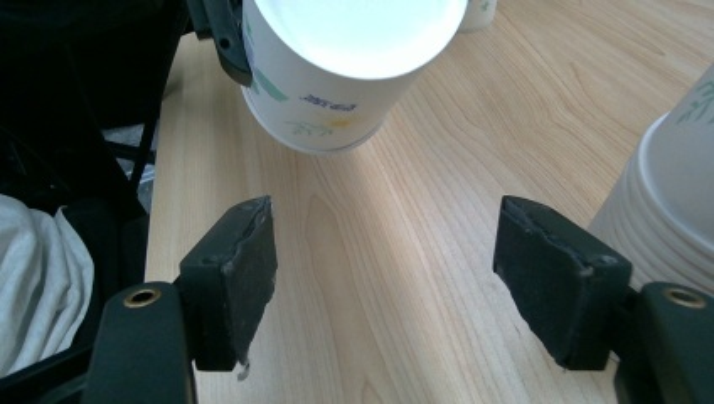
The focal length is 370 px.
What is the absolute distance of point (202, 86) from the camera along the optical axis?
376 mm

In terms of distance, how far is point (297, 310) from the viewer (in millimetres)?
213

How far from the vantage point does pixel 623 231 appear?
4.98 inches

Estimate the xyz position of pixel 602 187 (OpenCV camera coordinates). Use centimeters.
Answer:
(14.9, -0.9, 22.0)

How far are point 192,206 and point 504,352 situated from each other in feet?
0.767

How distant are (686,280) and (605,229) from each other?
0.035 metres

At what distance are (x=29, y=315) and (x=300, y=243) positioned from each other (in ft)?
0.537

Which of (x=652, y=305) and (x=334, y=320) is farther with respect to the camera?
(x=334, y=320)

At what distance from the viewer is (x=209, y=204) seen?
0.277 m

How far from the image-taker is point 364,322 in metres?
0.200

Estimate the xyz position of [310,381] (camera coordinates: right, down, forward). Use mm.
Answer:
(-23, 92, 188)

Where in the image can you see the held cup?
(337,68)

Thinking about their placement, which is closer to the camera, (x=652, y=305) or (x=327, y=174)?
(x=652, y=305)

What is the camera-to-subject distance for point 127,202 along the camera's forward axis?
1.377 ft

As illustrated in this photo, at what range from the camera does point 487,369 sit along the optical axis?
17.5 centimetres

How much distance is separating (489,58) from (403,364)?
0.850 feet

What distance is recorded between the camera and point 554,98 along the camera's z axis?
270 mm

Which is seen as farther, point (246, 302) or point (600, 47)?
point (600, 47)
